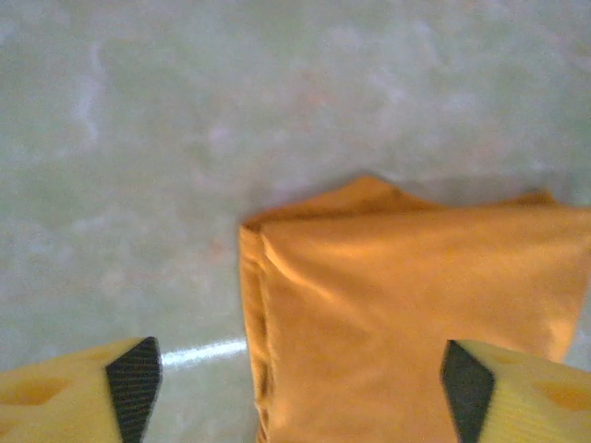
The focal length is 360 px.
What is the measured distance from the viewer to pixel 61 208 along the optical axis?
16.4 cm

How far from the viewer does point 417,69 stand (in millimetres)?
197

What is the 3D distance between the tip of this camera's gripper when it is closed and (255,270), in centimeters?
9.8

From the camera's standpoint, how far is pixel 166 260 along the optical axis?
7.25 inches

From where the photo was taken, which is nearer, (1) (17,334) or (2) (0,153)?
(2) (0,153)

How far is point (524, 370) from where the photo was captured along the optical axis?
7.2 centimetres

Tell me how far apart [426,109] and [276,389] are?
0.580ft

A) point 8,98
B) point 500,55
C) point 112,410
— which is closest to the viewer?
point 112,410

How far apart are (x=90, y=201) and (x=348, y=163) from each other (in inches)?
5.12

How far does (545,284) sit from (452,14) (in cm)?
17.5

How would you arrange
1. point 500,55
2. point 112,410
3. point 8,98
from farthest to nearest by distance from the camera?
point 500,55, point 8,98, point 112,410

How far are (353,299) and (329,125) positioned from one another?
3.71 inches

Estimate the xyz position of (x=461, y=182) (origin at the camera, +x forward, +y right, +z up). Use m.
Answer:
(0.225, 0.103, 0.024)

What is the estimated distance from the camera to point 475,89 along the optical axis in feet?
0.692

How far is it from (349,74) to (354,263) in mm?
98

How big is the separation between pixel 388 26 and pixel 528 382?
17.7 cm

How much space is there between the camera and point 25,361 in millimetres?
176

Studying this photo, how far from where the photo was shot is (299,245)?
0.604 feet

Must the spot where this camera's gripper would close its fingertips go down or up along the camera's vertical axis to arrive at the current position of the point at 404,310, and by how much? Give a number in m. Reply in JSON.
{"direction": "down", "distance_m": 0.022}

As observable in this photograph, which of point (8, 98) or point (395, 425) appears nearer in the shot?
point (8, 98)

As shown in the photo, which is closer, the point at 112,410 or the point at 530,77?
the point at 112,410

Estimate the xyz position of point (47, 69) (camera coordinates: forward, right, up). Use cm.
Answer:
(14.9, -10.3, 6.3)

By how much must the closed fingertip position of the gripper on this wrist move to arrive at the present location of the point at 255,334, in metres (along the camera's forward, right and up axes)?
(0.105, -0.023, -0.033)

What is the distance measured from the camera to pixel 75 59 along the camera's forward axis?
0.495 ft

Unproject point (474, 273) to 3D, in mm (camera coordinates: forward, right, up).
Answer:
(215, 107, -31)

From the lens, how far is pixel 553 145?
9.43 inches

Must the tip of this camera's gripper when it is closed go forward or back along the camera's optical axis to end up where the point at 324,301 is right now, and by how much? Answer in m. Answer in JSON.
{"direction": "forward", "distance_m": 0.099}
